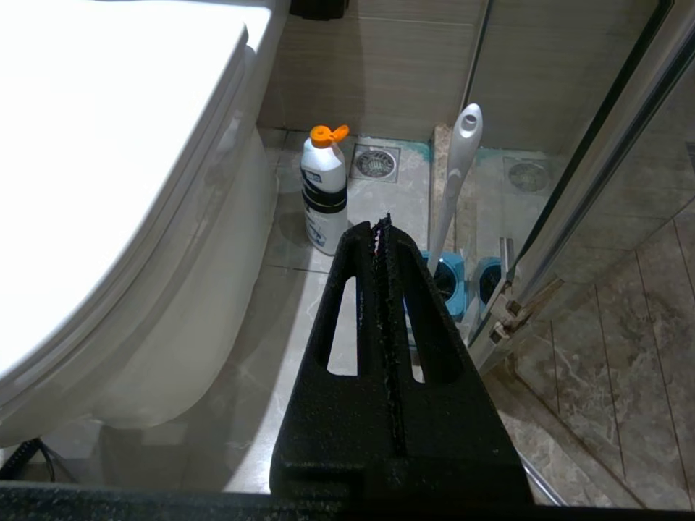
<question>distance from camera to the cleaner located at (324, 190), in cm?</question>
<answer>approximately 70.1 centimeters</answer>
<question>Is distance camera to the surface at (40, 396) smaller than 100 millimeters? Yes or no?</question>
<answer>no</answer>
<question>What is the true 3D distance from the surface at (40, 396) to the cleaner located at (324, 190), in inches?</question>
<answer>approximately 18.6 inches</answer>
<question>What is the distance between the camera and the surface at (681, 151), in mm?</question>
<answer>approximately 271 millimeters</answer>
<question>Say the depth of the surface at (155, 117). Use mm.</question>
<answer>approximately 405 millimeters</answer>
